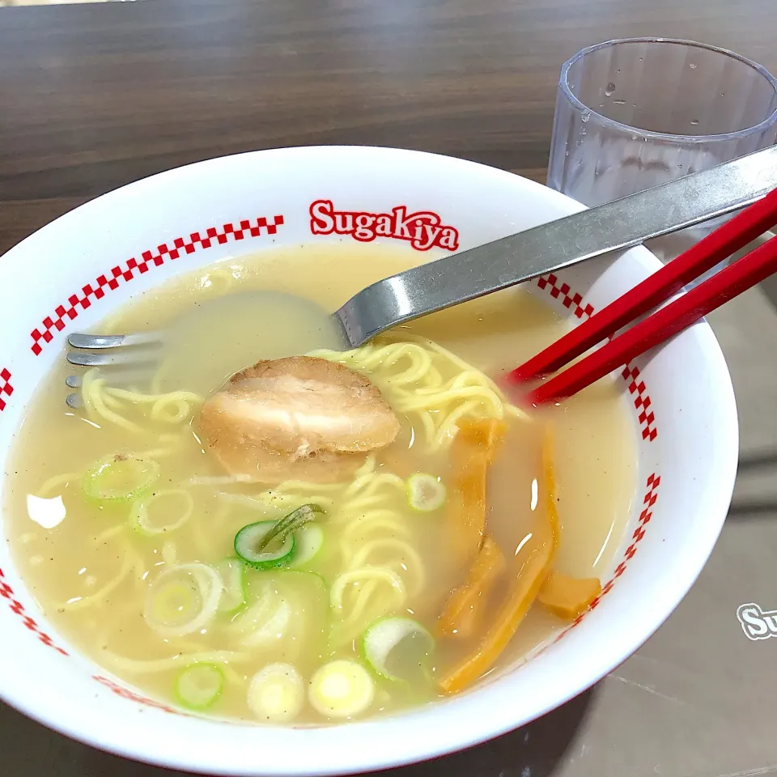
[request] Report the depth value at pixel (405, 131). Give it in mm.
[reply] 371 millimeters from the camera.
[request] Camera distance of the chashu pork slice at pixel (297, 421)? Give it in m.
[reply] Estimated at 0.267 meters.
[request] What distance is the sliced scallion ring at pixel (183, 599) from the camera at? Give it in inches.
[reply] About 9.2 inches.
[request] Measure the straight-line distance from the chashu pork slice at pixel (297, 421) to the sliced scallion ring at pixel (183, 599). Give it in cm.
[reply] About 5.6 centimeters, straight-line.
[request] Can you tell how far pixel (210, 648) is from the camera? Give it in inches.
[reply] 9.0 inches.
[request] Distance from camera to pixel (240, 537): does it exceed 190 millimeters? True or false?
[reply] True.
